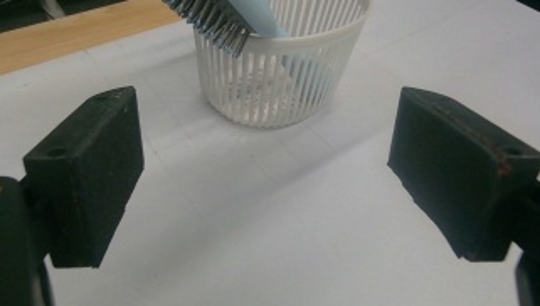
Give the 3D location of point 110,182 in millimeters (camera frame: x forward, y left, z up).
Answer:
(85, 38, -7)

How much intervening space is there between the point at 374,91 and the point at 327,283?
19.6 centimetres

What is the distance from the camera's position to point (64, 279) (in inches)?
8.40

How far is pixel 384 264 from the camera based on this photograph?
24.8 cm

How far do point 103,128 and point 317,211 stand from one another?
0.666 ft

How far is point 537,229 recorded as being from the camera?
73mm

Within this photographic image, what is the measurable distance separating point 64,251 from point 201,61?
0.728 feet

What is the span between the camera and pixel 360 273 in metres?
0.242

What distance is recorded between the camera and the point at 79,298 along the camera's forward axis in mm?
209

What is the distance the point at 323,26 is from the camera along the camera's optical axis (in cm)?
33.0

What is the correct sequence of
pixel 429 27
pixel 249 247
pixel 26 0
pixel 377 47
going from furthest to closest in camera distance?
pixel 26 0, pixel 429 27, pixel 377 47, pixel 249 247

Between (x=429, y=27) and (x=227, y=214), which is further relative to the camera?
(x=429, y=27)

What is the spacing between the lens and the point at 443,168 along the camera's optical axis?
9.0 centimetres

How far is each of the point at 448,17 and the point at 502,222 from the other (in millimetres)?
458

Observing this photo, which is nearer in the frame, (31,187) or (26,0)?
(31,187)

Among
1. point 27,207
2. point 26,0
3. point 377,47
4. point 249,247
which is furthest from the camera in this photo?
point 26,0

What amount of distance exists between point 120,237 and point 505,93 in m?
0.383

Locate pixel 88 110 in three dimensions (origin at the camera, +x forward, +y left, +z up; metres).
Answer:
(0.090, 0.046, 0.011)

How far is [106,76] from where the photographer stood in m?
0.324

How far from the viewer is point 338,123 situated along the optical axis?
32.2 cm

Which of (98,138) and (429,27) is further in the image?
(429,27)

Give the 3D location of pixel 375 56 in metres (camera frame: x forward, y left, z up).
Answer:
(0.392, -0.113, 0.104)

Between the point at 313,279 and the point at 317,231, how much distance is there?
0.034 m
